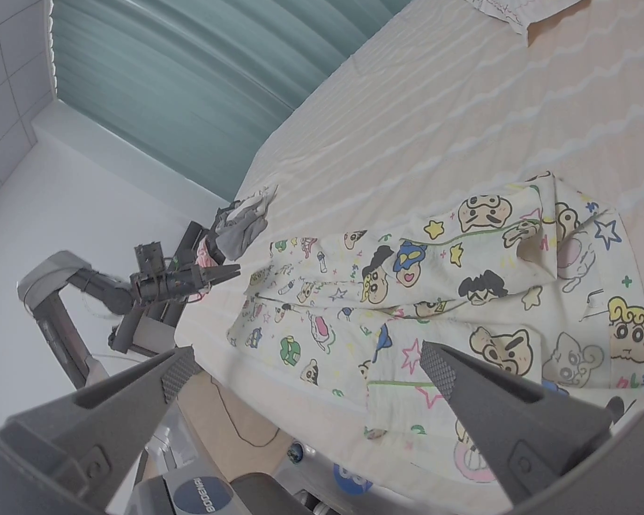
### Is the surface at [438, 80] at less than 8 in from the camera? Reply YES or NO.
NO

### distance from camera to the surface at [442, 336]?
7.1 in

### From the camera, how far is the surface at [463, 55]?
12.8 in

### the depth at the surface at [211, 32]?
42.0 in

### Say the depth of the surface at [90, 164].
71.7 in

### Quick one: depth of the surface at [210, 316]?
30.7 in

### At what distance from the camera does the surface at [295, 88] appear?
55.9 in

